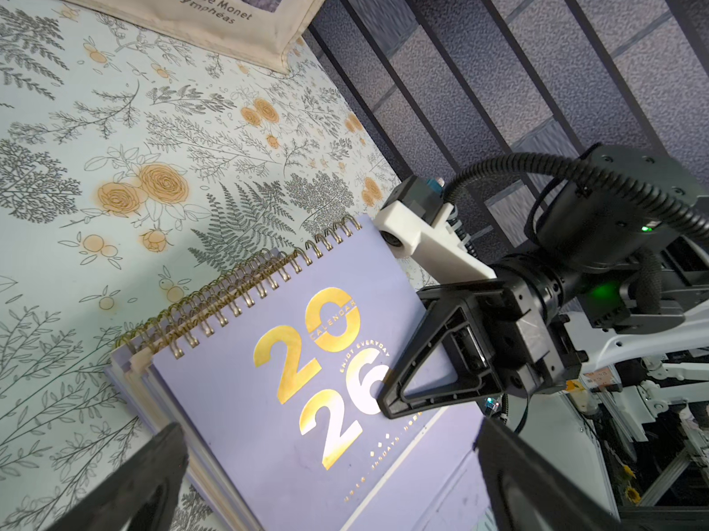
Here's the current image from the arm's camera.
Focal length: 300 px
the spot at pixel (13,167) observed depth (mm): 176
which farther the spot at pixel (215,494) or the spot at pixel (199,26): spot at pixel (199,26)
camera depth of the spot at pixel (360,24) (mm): 629
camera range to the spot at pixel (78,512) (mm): 57
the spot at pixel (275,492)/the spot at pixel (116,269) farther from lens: spot at pixel (116,269)
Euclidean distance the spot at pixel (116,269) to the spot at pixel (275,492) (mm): 171
